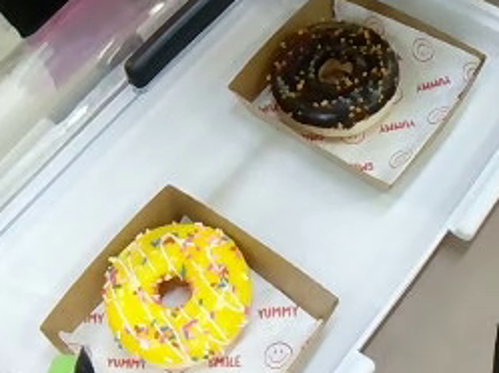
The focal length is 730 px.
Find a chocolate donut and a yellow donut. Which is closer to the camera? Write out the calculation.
Chocolate donut: at (337, 71), depth ≈ 52.3 cm
Yellow donut: at (177, 337), depth ≈ 42.4 cm
Depths: 42.4 < 52.3
Closer to the camera: yellow donut
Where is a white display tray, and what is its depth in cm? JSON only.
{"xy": [185, 133], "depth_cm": 52.8}
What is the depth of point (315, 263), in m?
0.466
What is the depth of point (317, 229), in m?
0.479
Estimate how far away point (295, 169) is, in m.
0.504
